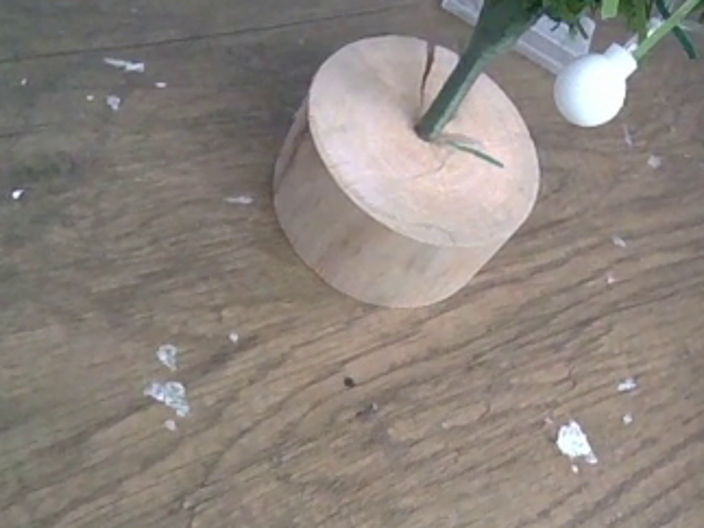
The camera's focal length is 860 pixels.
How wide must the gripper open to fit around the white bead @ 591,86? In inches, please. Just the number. 0.6
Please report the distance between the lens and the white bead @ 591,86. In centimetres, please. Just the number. 18.3
